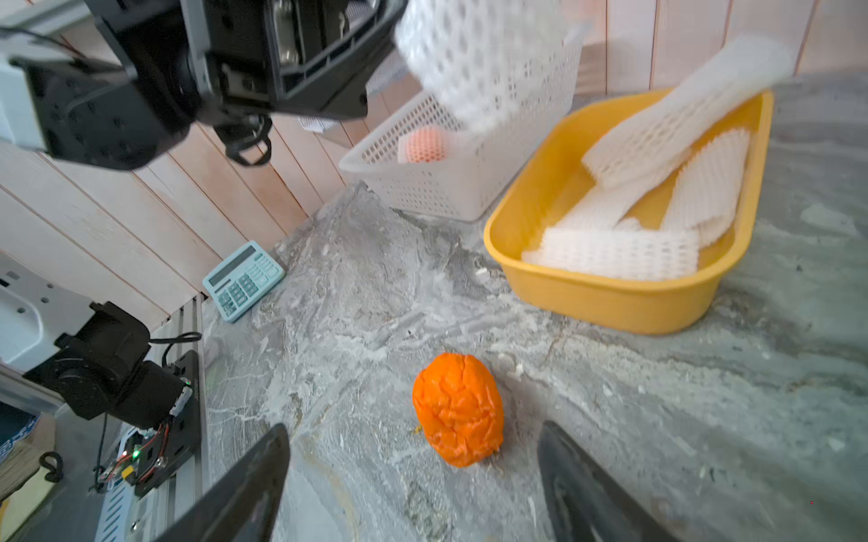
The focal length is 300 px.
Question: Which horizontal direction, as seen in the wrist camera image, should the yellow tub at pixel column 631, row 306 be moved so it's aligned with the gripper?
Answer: left

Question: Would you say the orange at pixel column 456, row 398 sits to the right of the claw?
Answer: yes

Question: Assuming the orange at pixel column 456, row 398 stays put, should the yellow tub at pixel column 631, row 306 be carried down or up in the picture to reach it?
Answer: down

